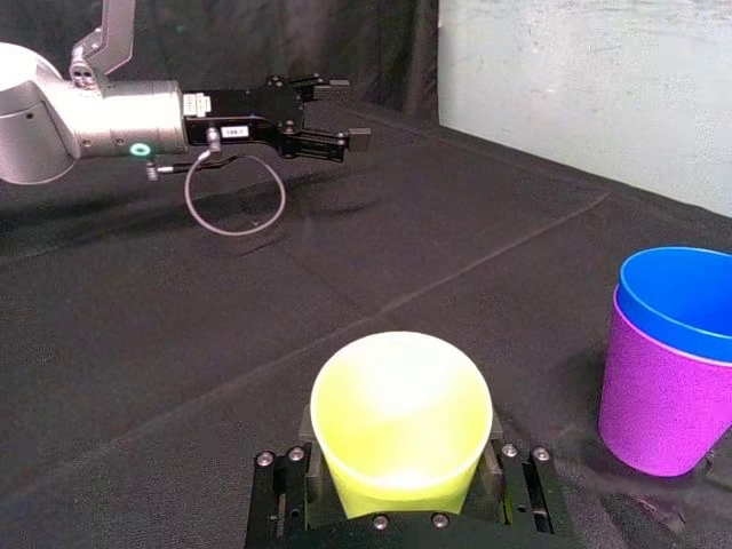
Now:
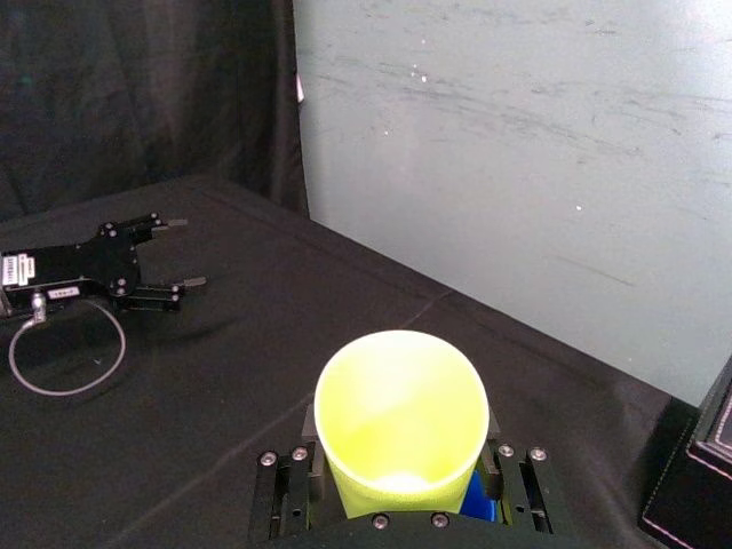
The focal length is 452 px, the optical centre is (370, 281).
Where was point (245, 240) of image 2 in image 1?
[386, 143]
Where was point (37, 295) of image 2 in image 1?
[212, 129]
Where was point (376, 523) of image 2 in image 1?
on the gripper
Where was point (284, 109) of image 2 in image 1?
[423, 32]
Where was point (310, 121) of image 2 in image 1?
[448, 51]
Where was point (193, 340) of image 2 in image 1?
[342, 214]
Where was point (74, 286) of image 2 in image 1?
[245, 125]
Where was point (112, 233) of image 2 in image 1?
[279, 84]
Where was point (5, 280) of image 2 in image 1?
[185, 111]
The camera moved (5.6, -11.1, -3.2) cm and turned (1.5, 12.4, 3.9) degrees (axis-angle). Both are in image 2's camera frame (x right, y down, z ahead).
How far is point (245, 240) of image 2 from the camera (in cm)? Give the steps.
Same point in image 1: (386, 143)
Lens distortion: small
With the camera's turn undone = (386, 143) rotated by (-1.5, -12.4, -3.9) degrees = (278, 156)
Parallax in y = 156 − 240 = -84 px
Pixels from centre = 156 − 281 = -125 px
Depth = (focal length × move down − pixels from centre × move ahead) / parallax = (452 × (-11.1) − (-125) × (-3.2)) / (-84) = (-5017.2 − 400) / (-84) = -5417.2 / (-84) = 64.5 cm
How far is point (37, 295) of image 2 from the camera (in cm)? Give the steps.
Same point in image 1: (212, 129)
Lens distortion: small
With the camera's turn undone = (212, 129) rotated by (-1.5, -12.4, -3.9) degrees = (82, 142)
Parallax in y = 142 − 295 = -153 px
Pixels from centre = 142 − 281 = -139 px
Depth = (focal length × move down − pixels from centre × move ahead) / parallax = (452 × (-11.1) − (-139) × (-3.2)) / (-153) = (-5017.2 − 444.8) / (-153) = -5462 / (-153) = 35.7 cm
